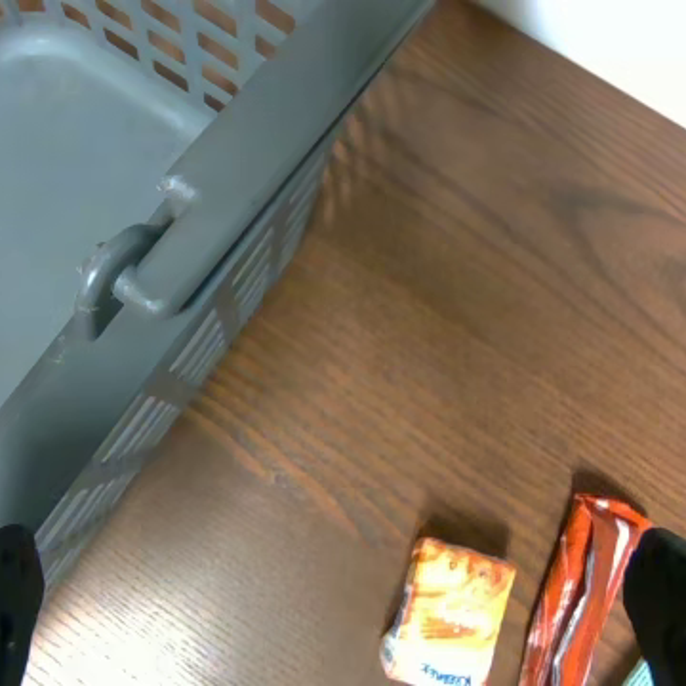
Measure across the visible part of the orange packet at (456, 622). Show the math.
Actual size ≈ 5.1 cm
Endpoints: (403, 606), (496, 634)
Size in the image = √((496 − 403)² + (634 − 606)²) = 97 px
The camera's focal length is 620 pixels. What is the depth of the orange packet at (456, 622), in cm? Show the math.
Depth = focal length × actual size / size in the image = 620 × 5.1 / 97 = 32.6 cm
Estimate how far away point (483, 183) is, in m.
0.408
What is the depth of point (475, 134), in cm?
41.5
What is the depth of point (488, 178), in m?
0.409
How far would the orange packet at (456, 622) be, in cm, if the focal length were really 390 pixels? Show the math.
Depth = focal length × actual size / size in the image = 390 × 5.1 / 97 = 20.5 cm
